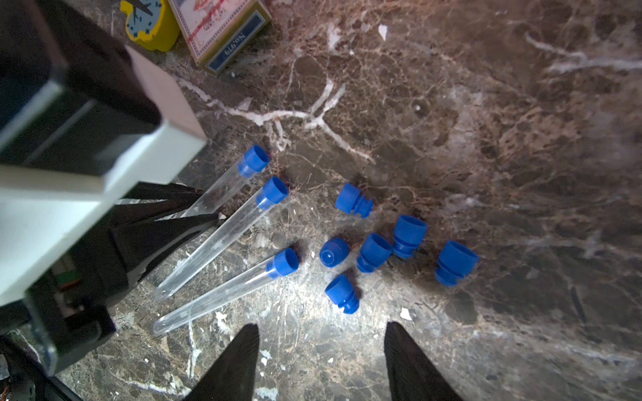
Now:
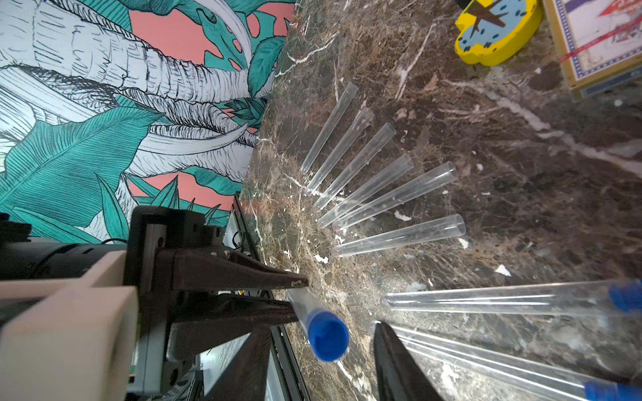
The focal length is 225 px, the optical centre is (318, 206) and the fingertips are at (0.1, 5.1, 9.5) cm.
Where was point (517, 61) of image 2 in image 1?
[179, 47]
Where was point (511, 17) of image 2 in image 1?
[153, 7]
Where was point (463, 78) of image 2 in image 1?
[152, 64]
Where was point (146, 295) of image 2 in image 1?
out of view
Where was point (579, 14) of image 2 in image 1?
[185, 8]
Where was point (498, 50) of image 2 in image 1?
[155, 37]
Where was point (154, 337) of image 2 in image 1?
out of view
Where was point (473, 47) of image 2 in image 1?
[139, 33]
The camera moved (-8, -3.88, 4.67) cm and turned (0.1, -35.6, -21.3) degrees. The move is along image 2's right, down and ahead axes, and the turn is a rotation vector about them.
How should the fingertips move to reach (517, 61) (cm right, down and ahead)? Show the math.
Match in image 1: (179, 47)
Lens distortion: small
Corrected for the turn = (179, 47) rotated by (-0.1, 35.6, 21.3) degrees = (389, 50)
Parallax in x = 389 - 517 = -128 px
Pixels from centre = 389 - 318 = 71 px
Depth = (focal length · move right - pixels from centre · move ahead) / parallax = (225 · (-8) - 71 · 4.67) / (-128) = (-1800 - 331.57) / (-128) = -2131.57 / (-128) = 16.7 cm
Right of the camera ≈ 14.9 cm
Down from the camera ≈ -10.1 cm
From the fingertips = (right, down, depth) - fingertips = (14.9, -10.1, 16.7) - (0.1, 5.1, 9.5) = (14.8, -15.2, 7.2) cm
Between the fingers? no
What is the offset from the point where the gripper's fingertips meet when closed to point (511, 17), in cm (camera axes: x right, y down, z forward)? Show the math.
Match in image 1: (153, 7)
Lens distortion: small
Corrected for the turn = (153, 7) rotated by (-0.1, 35.6, 21.3) degrees = (381, 15)
Parallax in x = 381 - 511 = -130 px
Pixels from centre = 381 - 318 = 63 px
Depth = (focal length · move right - pixels from centre · move ahead) / parallax = (225 · (-8) - 63 · 4.67) / (-130) = (-1800 - 294.21) / (-130) = -2094.21 / (-130) = 16.1 cm
Right of the camera ≈ 13.8 cm
Down from the camera ≈ -12.7 cm
From the fingertips = (right, down, depth) - fingertips = (13.8, -12.7, 16.1) - (0.1, 5.1, 9.5) = (13.7, -17.8, 6.6) cm
Between the fingers? no
